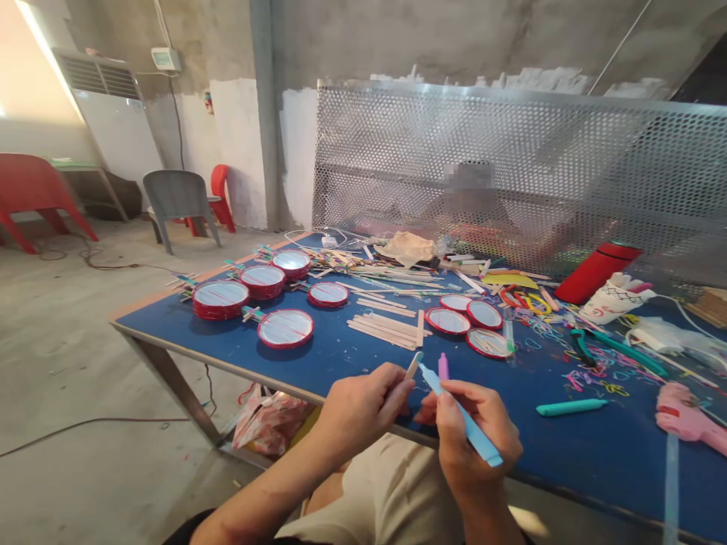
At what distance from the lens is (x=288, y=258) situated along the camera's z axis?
480mm

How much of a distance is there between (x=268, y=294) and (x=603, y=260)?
0.688 metres

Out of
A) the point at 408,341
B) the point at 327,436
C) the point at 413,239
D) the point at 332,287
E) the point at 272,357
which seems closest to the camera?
the point at 327,436

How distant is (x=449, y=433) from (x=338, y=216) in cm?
72.8

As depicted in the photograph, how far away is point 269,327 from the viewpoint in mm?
328

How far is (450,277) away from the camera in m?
0.598

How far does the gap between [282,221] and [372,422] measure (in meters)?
2.905

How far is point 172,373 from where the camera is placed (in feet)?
1.584

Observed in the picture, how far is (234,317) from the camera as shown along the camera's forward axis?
0.370 meters

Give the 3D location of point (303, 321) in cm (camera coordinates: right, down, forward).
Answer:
(-8.4, 9.1, 33.8)

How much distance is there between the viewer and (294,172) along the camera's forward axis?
7.356 feet

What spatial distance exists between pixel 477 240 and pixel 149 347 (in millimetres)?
809

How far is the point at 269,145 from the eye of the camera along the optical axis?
210.6 centimetres

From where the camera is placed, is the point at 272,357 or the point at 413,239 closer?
the point at 272,357

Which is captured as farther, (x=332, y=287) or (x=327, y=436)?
(x=332, y=287)

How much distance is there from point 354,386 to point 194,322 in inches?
10.81

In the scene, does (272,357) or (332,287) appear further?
(332,287)

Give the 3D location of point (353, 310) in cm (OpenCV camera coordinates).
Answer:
(-1.7, 8.8, 42.3)

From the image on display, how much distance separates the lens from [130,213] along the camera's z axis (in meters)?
2.721

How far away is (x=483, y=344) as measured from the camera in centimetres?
38.4

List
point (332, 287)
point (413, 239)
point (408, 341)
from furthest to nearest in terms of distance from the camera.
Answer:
1. point (413, 239)
2. point (332, 287)
3. point (408, 341)

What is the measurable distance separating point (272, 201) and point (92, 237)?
5.096 ft

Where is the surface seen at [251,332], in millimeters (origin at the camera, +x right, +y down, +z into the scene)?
(-160, 114, 346)
